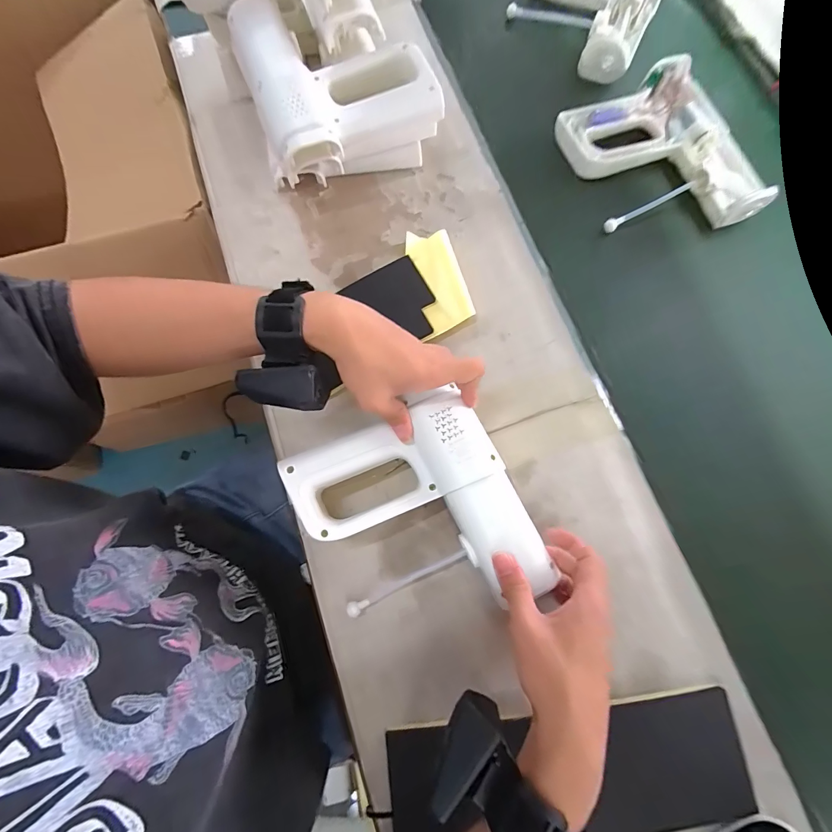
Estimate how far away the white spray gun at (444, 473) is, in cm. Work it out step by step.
Edges: (433, 389), (538, 597)
Real span ≈ 21.1 cm
Apparent span = sqrt((538 - 433)^2 + (597 - 389)^2) = 233 px
Focal length ≈ 390 px
Distance from the camera = focal length * real span / apparent span = 390 * 21.1 / 233 = 35.3 cm
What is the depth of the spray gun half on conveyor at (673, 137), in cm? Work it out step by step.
Edges: (650, 68), (750, 218)
Real span ≈ 21.7 cm
Apparent span = sqrt((750 - 650)^2 + (218 - 68)^2) = 180 px
Distance from the camera = focal length * real span / apparent span = 390 * 21.7 / 180 = 47.0 cm
